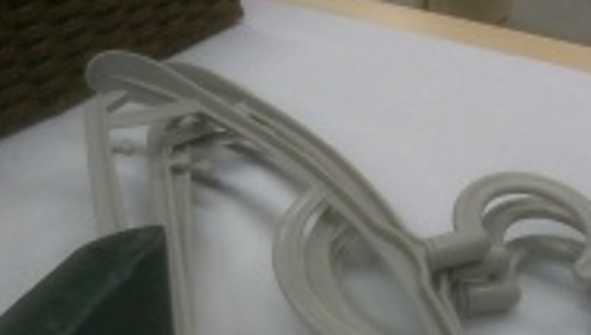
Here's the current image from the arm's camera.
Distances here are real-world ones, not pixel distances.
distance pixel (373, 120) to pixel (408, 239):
0.15 m
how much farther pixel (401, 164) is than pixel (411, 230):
0.05 m
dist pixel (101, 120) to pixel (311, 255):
0.13 m
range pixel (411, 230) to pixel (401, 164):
0.06 m
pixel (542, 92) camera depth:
0.43 m
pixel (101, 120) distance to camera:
0.34 m
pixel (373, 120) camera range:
0.41 m
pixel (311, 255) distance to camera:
0.27 m
